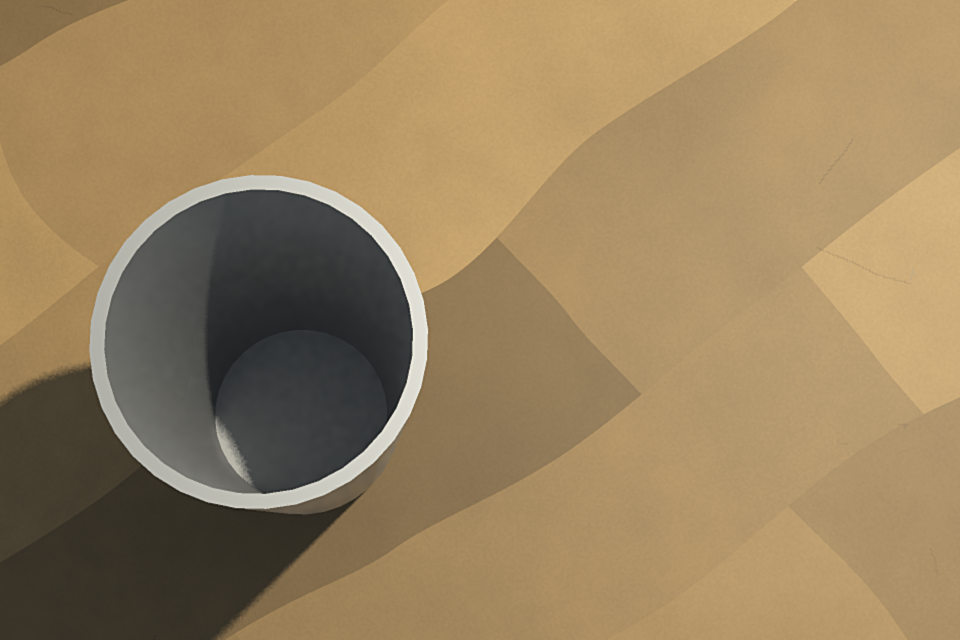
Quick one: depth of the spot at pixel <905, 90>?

63.6 cm.

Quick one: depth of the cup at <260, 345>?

62.2 cm.

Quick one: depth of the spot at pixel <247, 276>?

57.4 cm.

